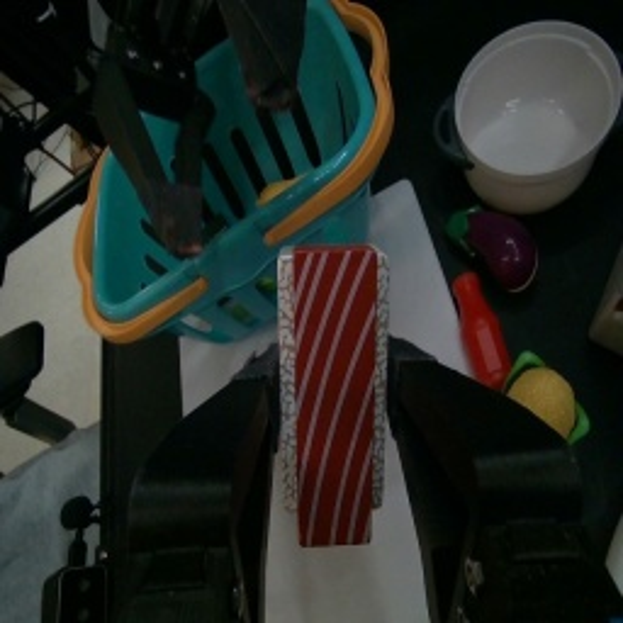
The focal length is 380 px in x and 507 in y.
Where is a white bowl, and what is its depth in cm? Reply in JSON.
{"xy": [536, 110], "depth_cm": 35.2}
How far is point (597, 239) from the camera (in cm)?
30.5
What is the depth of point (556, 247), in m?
0.315
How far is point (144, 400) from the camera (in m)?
0.431
